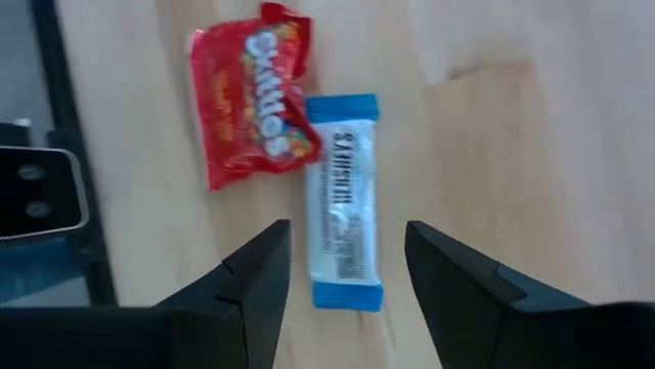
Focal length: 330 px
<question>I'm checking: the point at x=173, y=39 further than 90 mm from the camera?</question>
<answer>yes</answer>
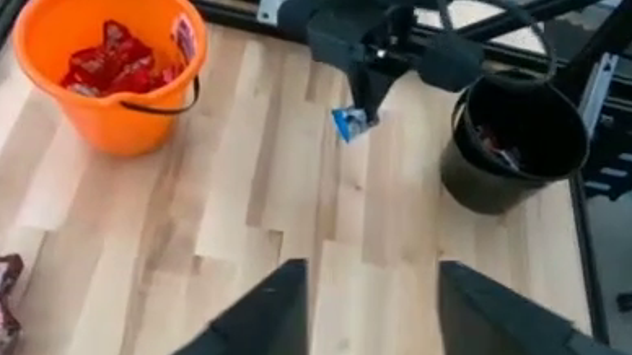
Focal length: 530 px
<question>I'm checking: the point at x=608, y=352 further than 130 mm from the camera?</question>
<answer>no</answer>
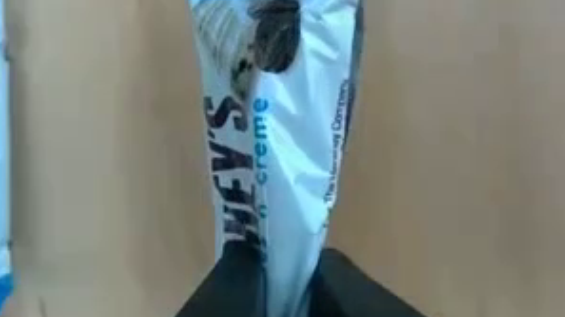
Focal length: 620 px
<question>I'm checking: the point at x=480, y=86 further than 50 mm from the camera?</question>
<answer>yes</answer>
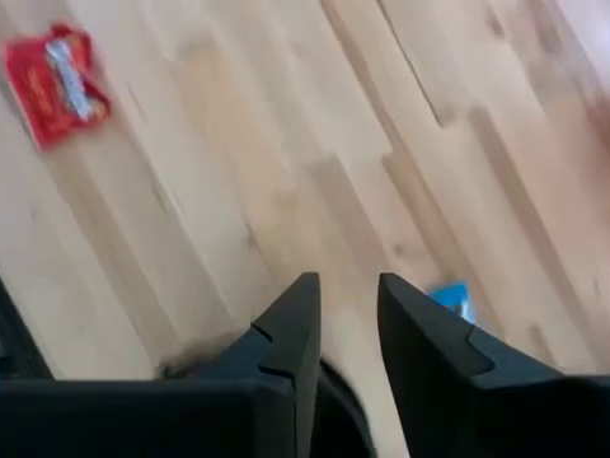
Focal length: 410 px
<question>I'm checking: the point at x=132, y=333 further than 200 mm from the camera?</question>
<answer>yes</answer>
